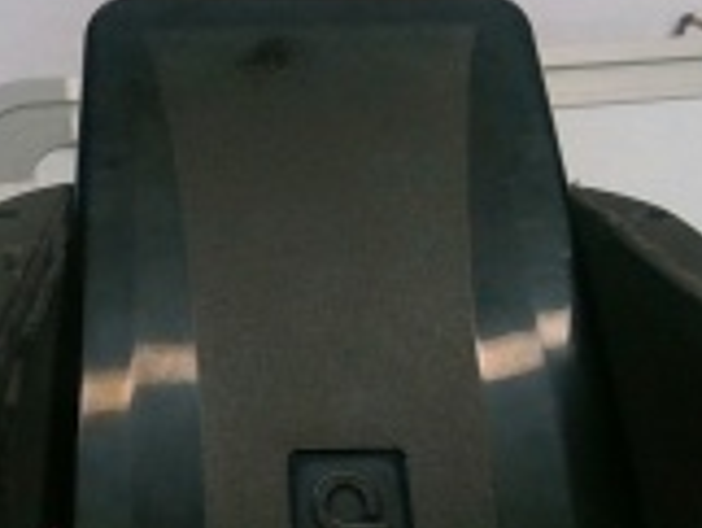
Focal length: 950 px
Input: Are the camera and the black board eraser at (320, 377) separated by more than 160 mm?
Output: No
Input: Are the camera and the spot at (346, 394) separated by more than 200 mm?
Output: No
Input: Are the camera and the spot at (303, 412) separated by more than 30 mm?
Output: Yes
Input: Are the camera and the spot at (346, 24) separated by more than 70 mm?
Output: Yes
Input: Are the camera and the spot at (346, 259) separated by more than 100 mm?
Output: No
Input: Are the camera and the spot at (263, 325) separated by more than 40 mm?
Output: Yes
